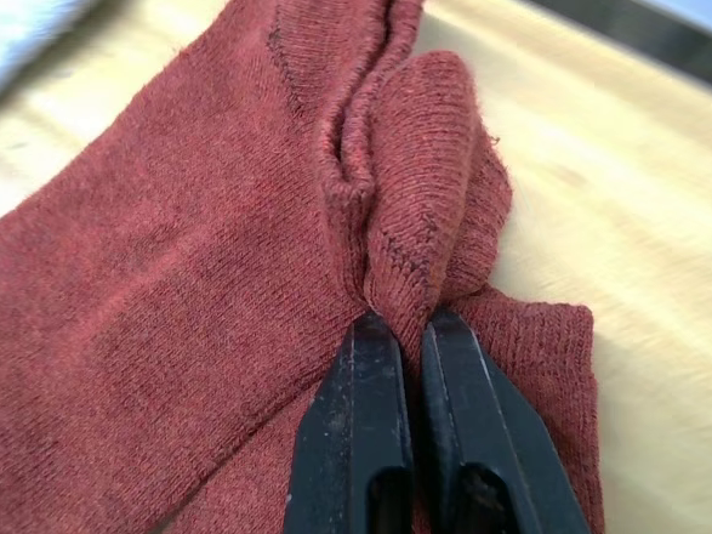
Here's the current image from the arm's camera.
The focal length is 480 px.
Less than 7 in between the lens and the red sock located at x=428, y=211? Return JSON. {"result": true}
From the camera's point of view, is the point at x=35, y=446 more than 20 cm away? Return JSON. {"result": false}
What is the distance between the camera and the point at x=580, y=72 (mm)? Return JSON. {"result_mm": 136}
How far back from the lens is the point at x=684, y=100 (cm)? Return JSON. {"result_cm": 13}
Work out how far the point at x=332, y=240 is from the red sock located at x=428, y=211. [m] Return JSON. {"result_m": 0.02}
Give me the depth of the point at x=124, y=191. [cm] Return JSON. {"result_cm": 12}
